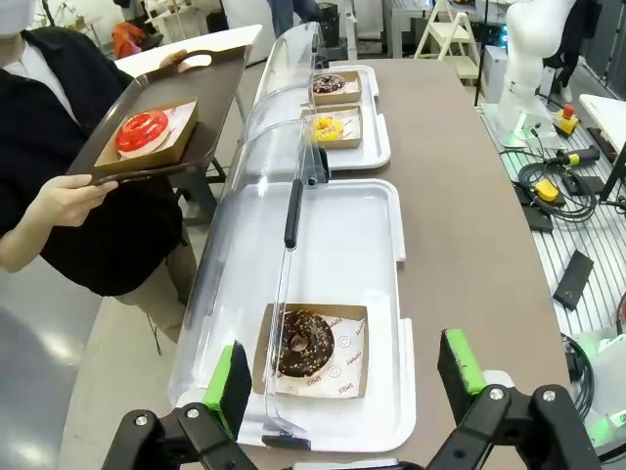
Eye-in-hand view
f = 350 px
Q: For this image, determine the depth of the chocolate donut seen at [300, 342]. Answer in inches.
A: 18.4 in
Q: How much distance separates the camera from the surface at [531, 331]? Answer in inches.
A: 17.7 in
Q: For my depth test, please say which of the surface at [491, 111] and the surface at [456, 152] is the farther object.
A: the surface at [491, 111]
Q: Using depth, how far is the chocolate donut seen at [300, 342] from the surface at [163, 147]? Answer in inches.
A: 12.9 in
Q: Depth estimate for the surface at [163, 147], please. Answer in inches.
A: 17.8 in
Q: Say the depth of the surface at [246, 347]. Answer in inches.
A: 19.5 in
